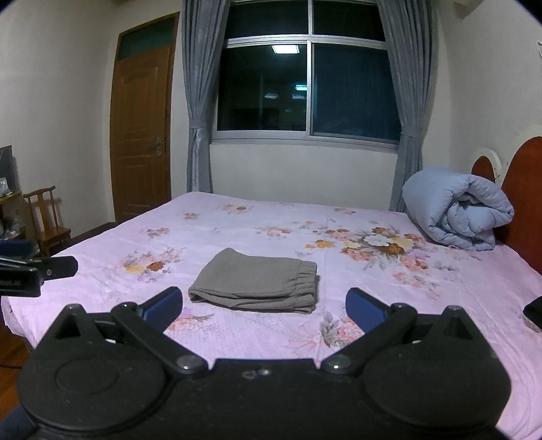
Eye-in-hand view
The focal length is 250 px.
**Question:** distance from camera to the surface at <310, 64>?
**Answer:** 1.69 m

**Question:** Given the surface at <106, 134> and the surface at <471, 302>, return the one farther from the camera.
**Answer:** The surface at <106, 134>

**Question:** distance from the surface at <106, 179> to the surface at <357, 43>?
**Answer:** 2.79 m

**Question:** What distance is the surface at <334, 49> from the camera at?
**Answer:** 1.61 m

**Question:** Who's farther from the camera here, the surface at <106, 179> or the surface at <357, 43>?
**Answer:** The surface at <106, 179>

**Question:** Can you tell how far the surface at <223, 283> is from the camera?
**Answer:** 0.60 m

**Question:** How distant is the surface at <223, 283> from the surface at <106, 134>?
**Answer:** 2.53 m

